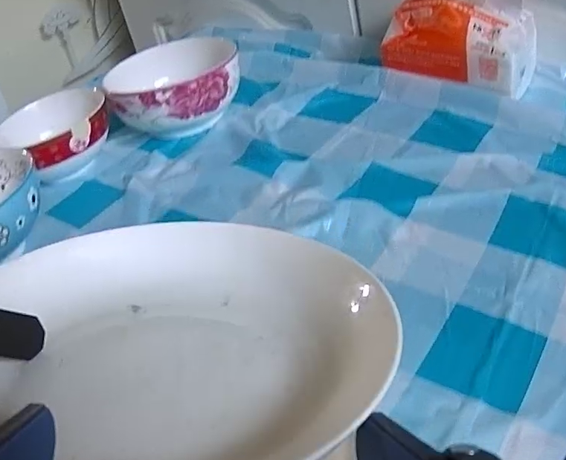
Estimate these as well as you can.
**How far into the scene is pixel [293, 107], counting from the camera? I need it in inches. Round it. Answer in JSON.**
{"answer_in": 20}

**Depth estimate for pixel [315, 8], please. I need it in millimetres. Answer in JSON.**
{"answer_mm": 618}

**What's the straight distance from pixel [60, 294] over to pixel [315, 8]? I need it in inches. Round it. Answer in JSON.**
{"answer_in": 20}

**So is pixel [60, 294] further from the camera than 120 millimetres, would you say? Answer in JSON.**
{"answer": true}

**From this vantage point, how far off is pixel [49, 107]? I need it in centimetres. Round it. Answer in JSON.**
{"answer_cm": 51}

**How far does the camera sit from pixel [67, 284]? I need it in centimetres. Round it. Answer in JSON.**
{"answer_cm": 21}

